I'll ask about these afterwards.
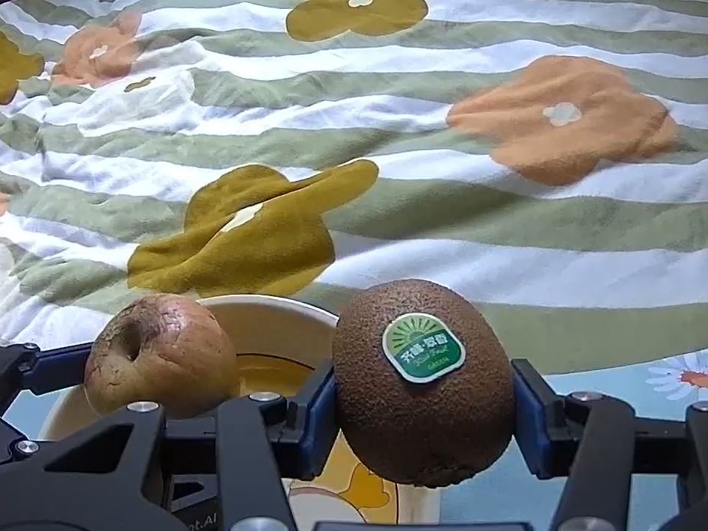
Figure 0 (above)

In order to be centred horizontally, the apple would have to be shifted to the right.
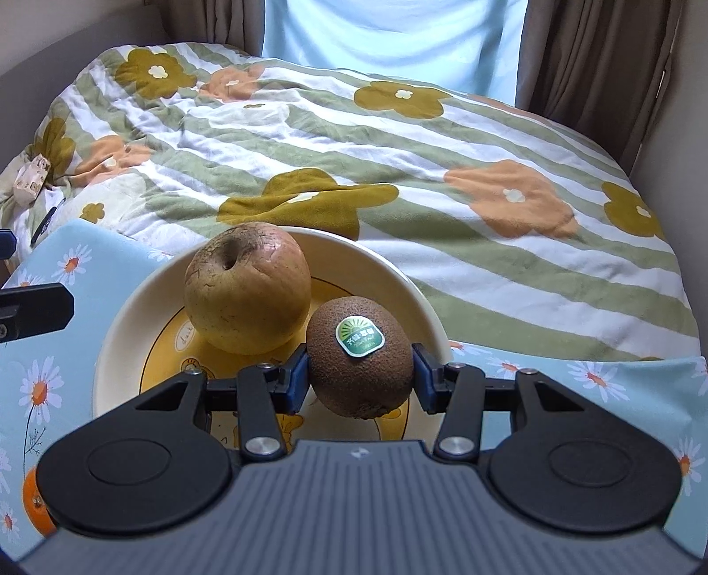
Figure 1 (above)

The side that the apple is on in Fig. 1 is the left.
